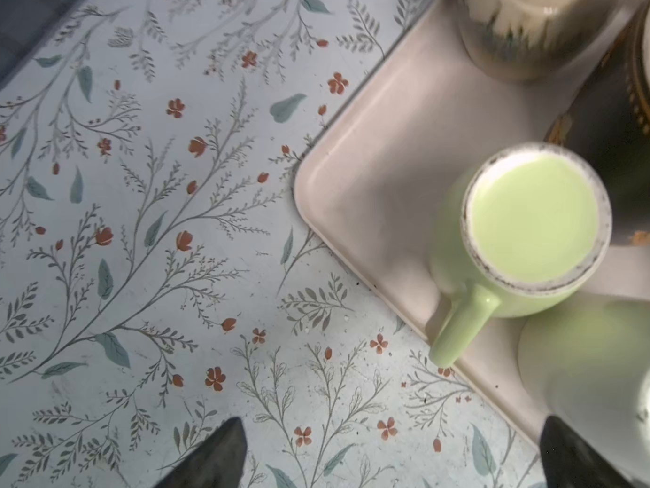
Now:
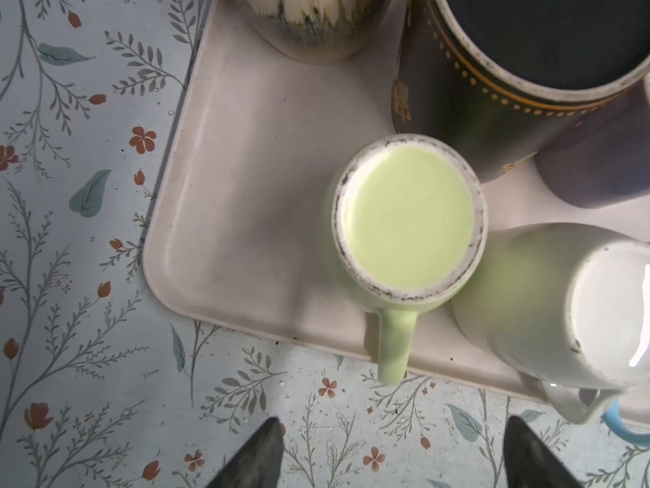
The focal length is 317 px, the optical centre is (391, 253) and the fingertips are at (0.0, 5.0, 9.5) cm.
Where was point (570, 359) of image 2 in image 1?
[631, 427]
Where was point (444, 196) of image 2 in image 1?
[571, 215]
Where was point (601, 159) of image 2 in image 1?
out of view
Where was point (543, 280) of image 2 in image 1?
[632, 344]
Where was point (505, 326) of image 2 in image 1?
[570, 376]
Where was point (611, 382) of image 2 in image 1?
out of view
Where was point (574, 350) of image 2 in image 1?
[639, 418]
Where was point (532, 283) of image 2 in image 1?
[618, 343]
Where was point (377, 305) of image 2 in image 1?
[469, 276]
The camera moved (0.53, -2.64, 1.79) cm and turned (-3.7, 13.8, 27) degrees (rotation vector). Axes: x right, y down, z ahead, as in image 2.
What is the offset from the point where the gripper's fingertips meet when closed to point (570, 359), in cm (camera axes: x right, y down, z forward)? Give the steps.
Same point in image 1: (631, 427)
Lens distortion: small
With the camera's turn undone = (631, 427) rotated by (3.7, -13.8, -27) degrees = (564, 289)
Disparity in y = 289 − 359 = -70 px
Pixels from centre = 289 − 253 = 36 px
Depth = (focal length × move down − pixels from centre × move ahead) ÷ disparity = (317 × (-2.64) − 36 × 1.79) ÷ (-70) = (-836.88 − 64.44) ÷ (-70) = -901.32 ÷ (-70) = 12.9 cm
Right of the camera ≈ 7.3 cm
Down from the camera ≈ 4.1 cm
Offset = (right, down, depth) − fingertips = (7.3, 4.1, 12.9) − (0.0, 5.0, 9.5) = (7.3, -0.9, 3.4) cm
Is that point where the fingertips would close? no
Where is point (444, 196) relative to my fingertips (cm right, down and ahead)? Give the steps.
Same point in image 1: (571, 215)
Lens distortion: small
With the camera's turn undone = (571, 215) rotated by (3.7, -13.8, -27) degrees = (448, 144)
Disparity in y = 144 − 196 = -52 px
Pixels from centre = 144 − 253 = -109 px
Depth = (focal length × move down − pixels from centre × move ahead) ÷ disparity = (317 × (-2.64) − (-109) × 1.79) ÷ (-52) = (-836.88 − (-195.11)) ÷ (-52) = -641.77 ÷ (-52) = 12.3 cm
Right of the camera = (x − centre x) × depth ÷ focal length = (444 − 391) × 12.3 ÷ 317 = 2.1 cm
Down from the camera = (y − centre y) × depth ÷ focal length = (196 − 253) × 12.3 ÷ 317 = -2.2 cm
Offset = (right, down, depth) − fingertips = (2.1, -2.2, 12.3) − (0.0, 5.0, 9.5) = (2.1, -7.2, 2.8) cm
Is that point where the fingertips would close? no
